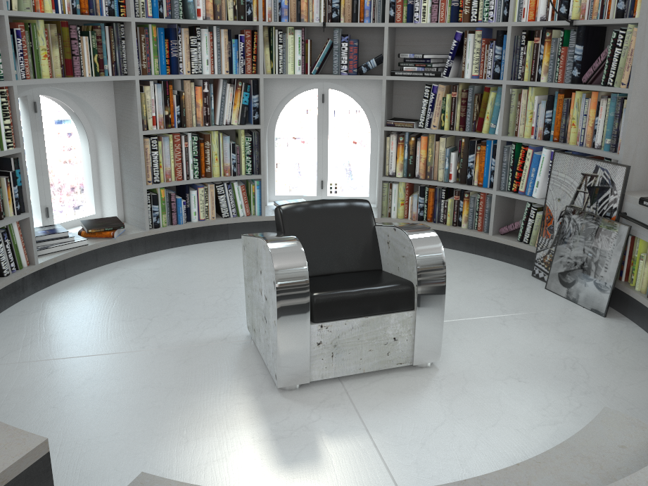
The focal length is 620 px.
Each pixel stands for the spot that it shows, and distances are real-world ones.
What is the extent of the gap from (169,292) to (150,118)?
51.9 inches

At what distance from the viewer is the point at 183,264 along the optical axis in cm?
441

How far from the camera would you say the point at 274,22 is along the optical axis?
180 inches

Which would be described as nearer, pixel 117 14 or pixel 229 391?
pixel 229 391

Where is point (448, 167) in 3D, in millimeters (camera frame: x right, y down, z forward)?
(936, -571, 4678)

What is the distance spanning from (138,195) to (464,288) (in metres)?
2.41

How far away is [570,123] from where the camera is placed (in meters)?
4.01

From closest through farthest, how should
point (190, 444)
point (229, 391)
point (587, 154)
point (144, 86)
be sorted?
point (190, 444) → point (229, 391) → point (587, 154) → point (144, 86)

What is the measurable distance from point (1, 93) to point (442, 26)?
290 centimetres

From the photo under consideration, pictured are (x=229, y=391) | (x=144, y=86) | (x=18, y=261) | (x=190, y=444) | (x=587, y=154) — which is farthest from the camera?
(x=144, y=86)

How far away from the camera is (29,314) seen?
11.7 ft

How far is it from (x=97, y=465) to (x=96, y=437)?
0.18 m

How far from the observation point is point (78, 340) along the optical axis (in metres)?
3.27

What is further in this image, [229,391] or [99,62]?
[99,62]

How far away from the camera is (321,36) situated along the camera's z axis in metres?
4.93

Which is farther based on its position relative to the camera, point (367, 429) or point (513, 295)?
point (513, 295)

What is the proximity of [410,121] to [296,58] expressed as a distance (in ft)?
3.27

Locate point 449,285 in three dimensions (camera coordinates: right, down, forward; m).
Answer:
(0.82, 0.28, 4.09)

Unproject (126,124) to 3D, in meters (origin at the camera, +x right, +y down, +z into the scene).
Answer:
(-1.42, -0.85, 4.47)

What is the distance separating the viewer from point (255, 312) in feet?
10.2

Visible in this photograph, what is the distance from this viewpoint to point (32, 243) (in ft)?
12.5

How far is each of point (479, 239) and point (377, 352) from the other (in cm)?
204

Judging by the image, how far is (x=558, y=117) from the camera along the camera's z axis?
4057 mm
